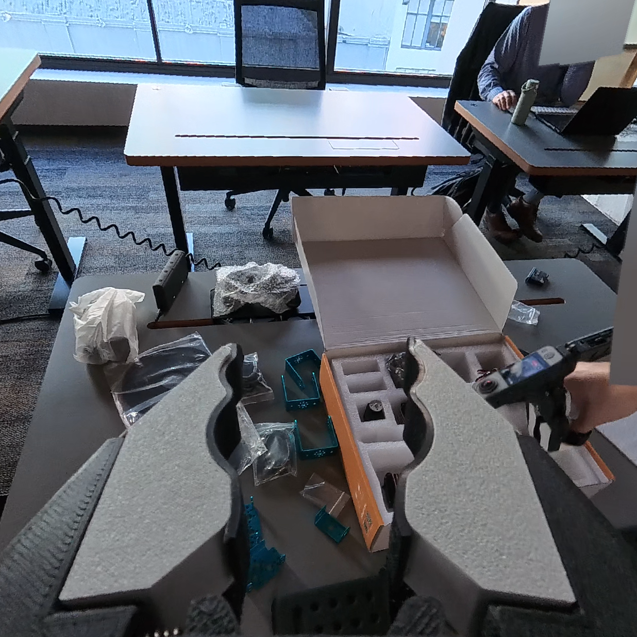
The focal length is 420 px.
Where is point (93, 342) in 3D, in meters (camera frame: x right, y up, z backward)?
(-0.363, -0.051, -0.679)

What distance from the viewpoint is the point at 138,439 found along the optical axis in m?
0.09

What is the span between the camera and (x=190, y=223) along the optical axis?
2436mm

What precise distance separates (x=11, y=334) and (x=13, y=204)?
3.615ft

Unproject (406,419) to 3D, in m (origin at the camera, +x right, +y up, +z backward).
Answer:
(0.023, -0.028, -0.105)

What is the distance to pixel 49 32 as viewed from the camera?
3084 millimetres

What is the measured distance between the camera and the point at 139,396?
0.66 metres

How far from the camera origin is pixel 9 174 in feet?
8.70

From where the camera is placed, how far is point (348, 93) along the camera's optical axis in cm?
212.4

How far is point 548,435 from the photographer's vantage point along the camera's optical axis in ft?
1.71

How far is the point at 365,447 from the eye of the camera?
0.54 m

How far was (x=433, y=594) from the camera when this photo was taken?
0.204ft

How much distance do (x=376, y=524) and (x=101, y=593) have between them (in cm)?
44.9

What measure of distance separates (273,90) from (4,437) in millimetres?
1763

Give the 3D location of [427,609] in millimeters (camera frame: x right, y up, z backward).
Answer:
(16, -42, -53)
